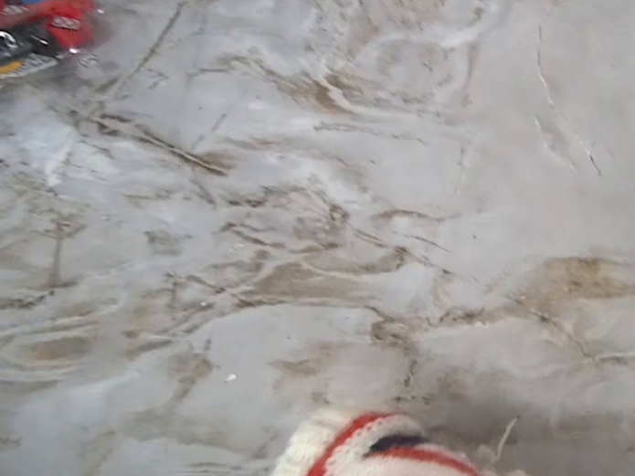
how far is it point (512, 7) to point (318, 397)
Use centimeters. 22.9 cm
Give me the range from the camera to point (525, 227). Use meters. 0.265 m
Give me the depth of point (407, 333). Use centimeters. 25.4 cm
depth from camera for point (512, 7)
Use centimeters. 34.4 cm
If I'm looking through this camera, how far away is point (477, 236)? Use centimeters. 27.0 cm
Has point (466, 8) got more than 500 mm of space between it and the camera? no
